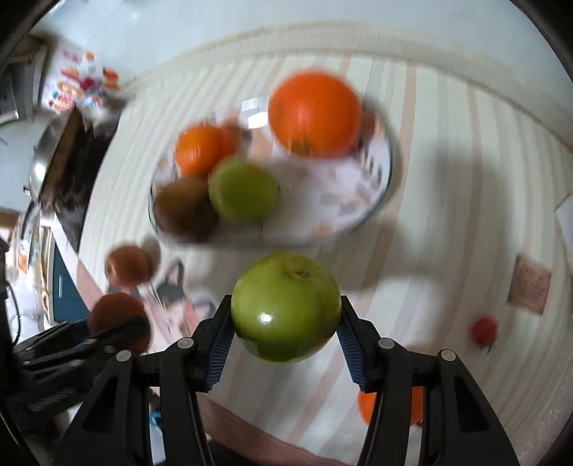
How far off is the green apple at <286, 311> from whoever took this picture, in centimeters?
around 8.3 cm

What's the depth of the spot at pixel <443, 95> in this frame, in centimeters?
around 16.1 cm

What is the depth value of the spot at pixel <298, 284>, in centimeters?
around 8.8 cm

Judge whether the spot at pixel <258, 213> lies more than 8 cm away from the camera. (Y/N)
Y

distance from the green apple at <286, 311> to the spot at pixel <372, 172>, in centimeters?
around 13.9 cm

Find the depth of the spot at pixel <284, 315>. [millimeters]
around 83 mm

